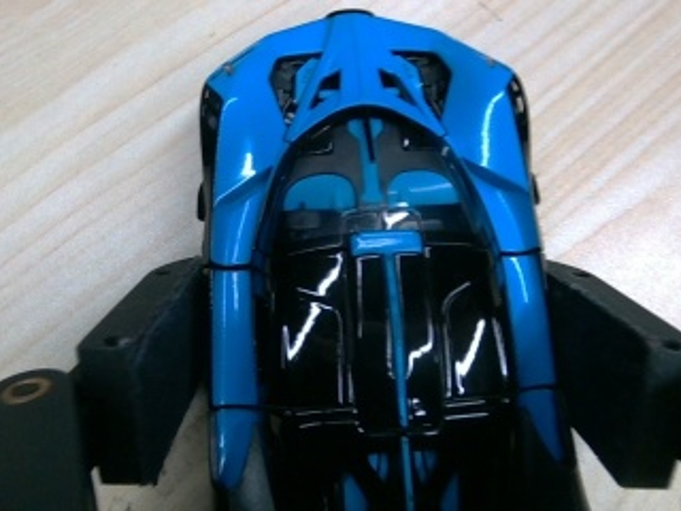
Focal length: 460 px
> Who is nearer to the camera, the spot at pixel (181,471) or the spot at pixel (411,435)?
The spot at pixel (411,435)
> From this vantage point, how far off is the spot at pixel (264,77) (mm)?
88 millimetres
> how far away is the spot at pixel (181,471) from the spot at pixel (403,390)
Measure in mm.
52 millimetres
